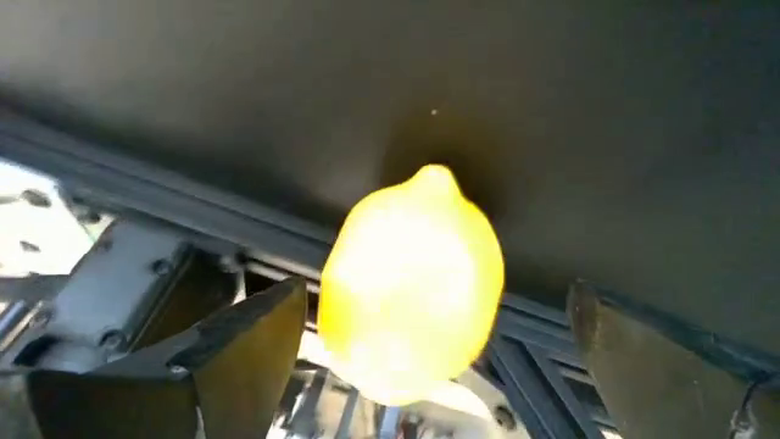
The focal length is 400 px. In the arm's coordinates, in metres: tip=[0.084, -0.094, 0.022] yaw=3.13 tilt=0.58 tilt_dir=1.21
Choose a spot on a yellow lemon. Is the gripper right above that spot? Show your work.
Yellow lemon: pixel (414, 287)
Going straight down, the gripper lands at: (430, 292)
Gap right in the picture: about -0.003 m
Gap up in the picture: about 0.006 m
Picture right, in the arm's axes = (cos(yaw), sin(yaw)) = (cos(3.13), sin(3.13)) = (-1.000, 0.012)
Picture up, in the arm's axes = (-sin(yaw), cos(yaw)) = (-0.012, -1.000)
Move = gap right * picture right + gap up * picture up = -0.003 * (-1.000, 0.012) + 0.006 * (-0.012, -1.000) = (0.003, -0.006) m
New position = tip + move = (0.084, -0.094) + (0.003, -0.006) = (0.087, -0.100) m
Distance to move = sqrt(0.003^2 + (-0.006)^2) = 0.007 m
Lined up (within 0.02 m)? 0.007 < 0.02, so yes
